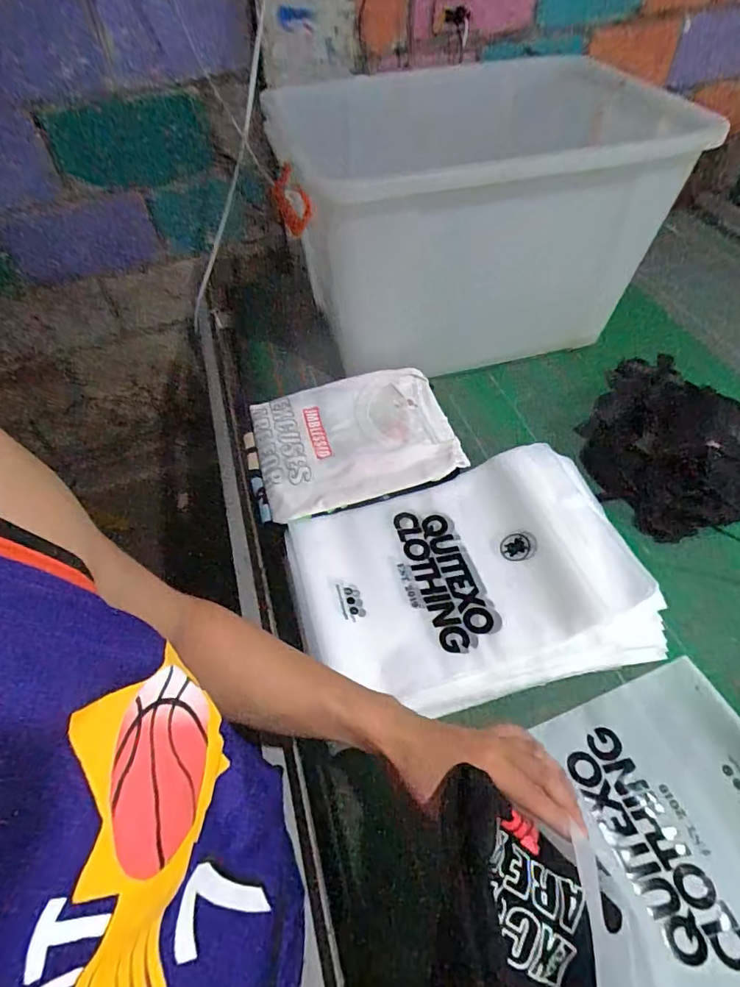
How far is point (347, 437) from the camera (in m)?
0.73
